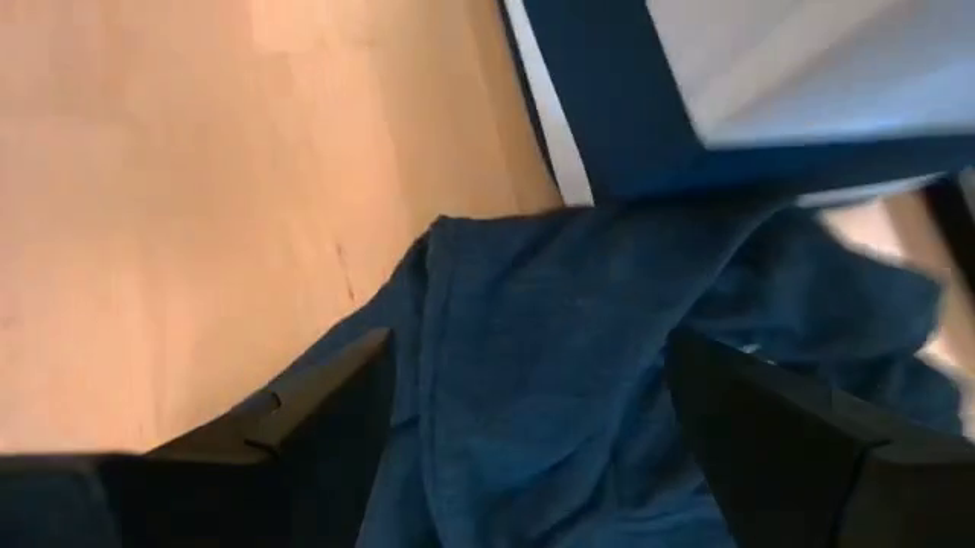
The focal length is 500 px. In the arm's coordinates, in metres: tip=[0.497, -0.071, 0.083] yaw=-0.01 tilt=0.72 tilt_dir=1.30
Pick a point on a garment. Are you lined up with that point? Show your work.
Garment: pixel (532, 379)
Where the gripper would land if lowered vertically: (490, 379)
Error right in the picture ≈ 0.012 m
Error up in the picture ≈ 0.000 m
Picture right, in the arm's axes = (cos(yaw), sin(yaw)) = (cos(-0.01), sin(-0.01)) = (1.000, -0.010)
Picture up, in the arm's axes = (-sin(yaw), cos(yaw)) = (0.010, 1.000)
Move = error right · picture right + error up · picture up = 0.012 · (1.000, -0.010) + 0.000 · (0.010, 1.000) = (0.012, 0.000) m
Goal = tip + move = (0.497, -0.071) + (0.012, 0.000) = (0.509, -0.071) m
Length of the move = √(0.012² + 0.000²) = 0.012 m
Lined up (within 0.02 m)? 0.012 < 0.02, so yes
